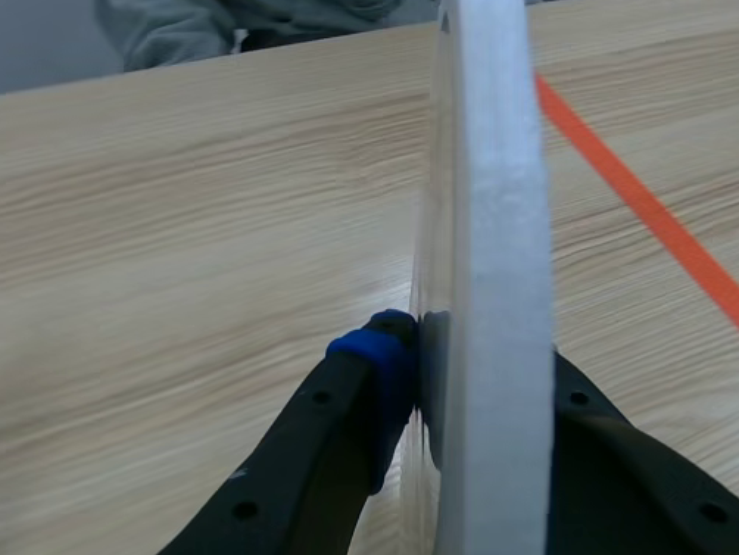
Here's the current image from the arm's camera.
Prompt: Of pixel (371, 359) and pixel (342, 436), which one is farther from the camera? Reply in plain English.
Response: Pixel (371, 359) is deeper.

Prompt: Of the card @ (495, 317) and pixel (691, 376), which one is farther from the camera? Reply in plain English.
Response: Pixel (691, 376) is deeper.

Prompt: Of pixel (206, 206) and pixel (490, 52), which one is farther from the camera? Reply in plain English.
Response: Pixel (206, 206) is deeper.

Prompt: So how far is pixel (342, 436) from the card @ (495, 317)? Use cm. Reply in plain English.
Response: ~4.9 centimetres

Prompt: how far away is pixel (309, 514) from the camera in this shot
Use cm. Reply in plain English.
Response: The camera is 8.9 centimetres from pixel (309, 514).

